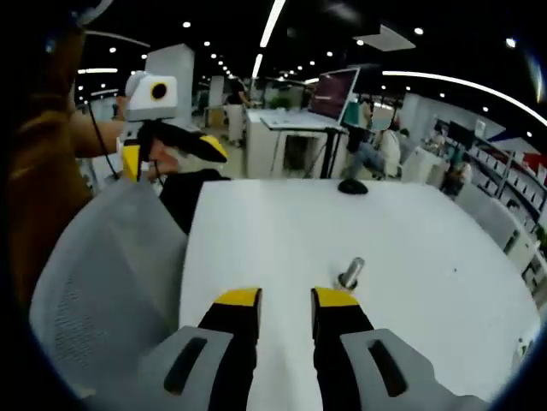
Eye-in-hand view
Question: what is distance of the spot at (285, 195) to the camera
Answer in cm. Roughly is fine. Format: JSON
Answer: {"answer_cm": 49}

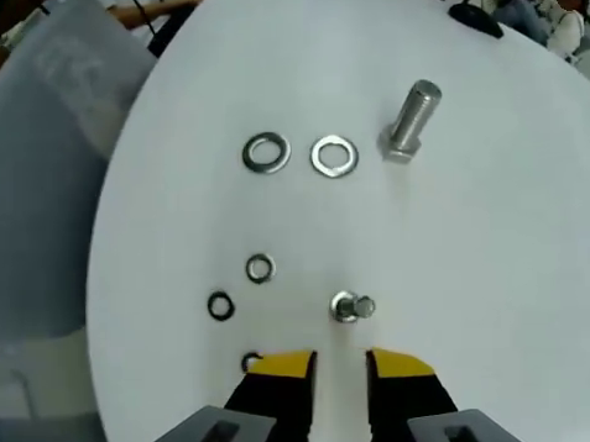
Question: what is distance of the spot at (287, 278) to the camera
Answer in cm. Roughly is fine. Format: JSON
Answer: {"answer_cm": 16}

